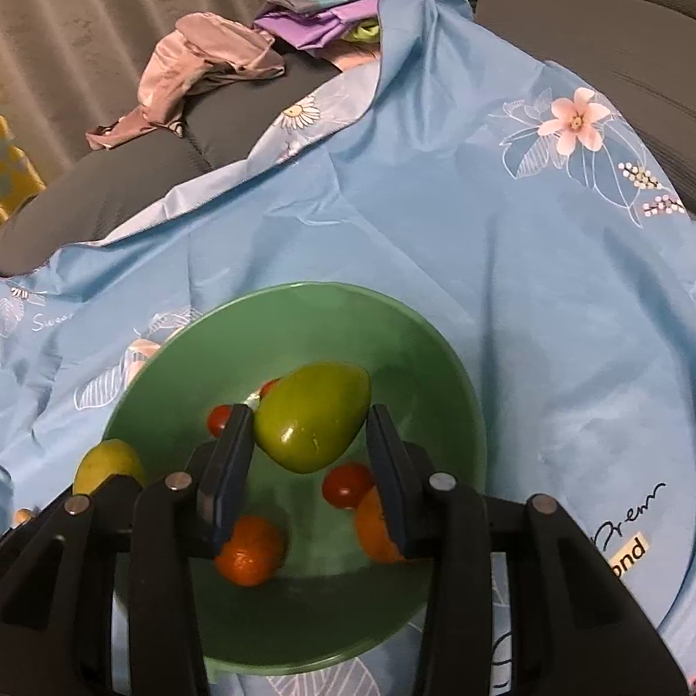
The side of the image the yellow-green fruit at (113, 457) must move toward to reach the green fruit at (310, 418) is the right.
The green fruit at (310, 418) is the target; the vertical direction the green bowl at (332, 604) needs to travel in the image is up.
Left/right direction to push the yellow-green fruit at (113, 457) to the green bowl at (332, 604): right.
